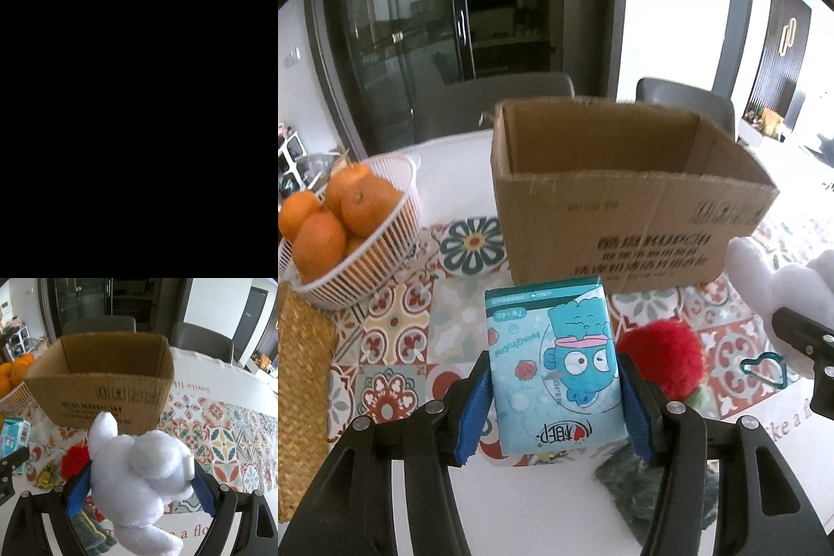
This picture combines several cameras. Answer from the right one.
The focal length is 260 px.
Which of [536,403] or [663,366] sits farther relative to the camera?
[663,366]

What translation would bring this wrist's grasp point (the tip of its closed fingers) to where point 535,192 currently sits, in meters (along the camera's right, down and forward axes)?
(-0.011, -0.090, 0.016)

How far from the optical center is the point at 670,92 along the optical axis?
527 mm

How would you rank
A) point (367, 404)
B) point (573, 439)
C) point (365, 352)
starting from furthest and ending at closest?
point (365, 352), point (367, 404), point (573, 439)

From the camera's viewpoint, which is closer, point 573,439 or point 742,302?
point 573,439

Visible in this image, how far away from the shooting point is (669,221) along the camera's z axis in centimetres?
17.7

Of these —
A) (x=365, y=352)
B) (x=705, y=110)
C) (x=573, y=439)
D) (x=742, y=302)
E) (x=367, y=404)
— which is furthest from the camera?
(x=705, y=110)

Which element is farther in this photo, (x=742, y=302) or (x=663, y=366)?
(x=742, y=302)

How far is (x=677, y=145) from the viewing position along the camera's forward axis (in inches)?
10.60

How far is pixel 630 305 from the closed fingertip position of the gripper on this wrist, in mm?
158

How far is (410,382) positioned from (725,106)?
0.97 m

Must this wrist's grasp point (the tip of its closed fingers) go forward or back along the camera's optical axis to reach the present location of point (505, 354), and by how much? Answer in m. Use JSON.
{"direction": "back", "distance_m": 0.029}

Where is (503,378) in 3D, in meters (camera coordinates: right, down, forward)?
(-0.020, 0.039, 0.097)

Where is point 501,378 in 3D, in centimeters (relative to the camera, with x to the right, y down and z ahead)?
(-2.1, 3.9, 9.6)

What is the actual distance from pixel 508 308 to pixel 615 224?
0.339 ft

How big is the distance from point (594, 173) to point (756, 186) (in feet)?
0.43

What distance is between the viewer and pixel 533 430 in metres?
0.09

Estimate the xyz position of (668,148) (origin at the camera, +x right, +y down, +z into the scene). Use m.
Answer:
(0.136, -0.159, 0.273)

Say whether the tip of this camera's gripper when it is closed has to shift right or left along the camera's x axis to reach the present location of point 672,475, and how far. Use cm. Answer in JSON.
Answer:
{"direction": "right", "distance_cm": 2.9}

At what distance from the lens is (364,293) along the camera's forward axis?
254 millimetres

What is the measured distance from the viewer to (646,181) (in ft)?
0.47

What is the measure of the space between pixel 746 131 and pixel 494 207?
2798 millimetres

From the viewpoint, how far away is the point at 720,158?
0.749 feet

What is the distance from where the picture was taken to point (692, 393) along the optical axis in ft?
0.53

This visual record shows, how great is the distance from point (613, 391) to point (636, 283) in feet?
0.56

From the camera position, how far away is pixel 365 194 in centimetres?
20.8

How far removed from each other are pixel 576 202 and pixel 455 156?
395 millimetres
